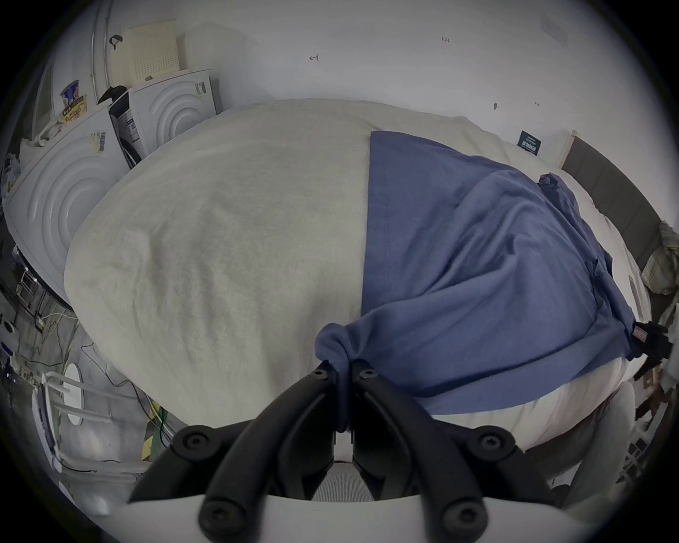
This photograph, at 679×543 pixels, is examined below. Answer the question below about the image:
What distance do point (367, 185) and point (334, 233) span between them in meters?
0.093

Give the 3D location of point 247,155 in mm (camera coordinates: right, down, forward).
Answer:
(-159, -200, 285)

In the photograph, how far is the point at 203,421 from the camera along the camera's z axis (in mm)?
93

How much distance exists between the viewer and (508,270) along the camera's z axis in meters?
0.155

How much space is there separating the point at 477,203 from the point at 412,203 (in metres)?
0.091

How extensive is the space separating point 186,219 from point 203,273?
3.96 inches

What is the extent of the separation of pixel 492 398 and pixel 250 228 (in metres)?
0.260

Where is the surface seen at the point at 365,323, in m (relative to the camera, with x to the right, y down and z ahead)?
(0.016, 0.032, 0.124)

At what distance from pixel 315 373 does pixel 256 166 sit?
291 millimetres

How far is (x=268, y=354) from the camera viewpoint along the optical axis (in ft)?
0.398

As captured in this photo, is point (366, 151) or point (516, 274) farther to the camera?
point (366, 151)

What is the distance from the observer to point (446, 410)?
105 millimetres

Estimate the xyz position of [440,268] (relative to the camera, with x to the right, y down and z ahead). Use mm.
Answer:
(86, -3, 158)

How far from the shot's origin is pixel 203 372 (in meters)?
0.110

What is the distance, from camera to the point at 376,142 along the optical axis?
30.8cm

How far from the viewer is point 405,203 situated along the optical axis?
0.685ft

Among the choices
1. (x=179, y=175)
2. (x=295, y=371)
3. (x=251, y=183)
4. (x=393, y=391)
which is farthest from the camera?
(x=179, y=175)

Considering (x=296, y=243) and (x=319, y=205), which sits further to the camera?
(x=319, y=205)

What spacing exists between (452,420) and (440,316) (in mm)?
79

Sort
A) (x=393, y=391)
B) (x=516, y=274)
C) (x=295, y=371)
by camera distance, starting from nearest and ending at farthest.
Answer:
(x=393, y=391)
(x=295, y=371)
(x=516, y=274)

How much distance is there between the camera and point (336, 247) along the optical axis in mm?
171

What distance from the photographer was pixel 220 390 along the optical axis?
0.105 m

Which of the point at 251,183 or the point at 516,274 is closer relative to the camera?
the point at 516,274
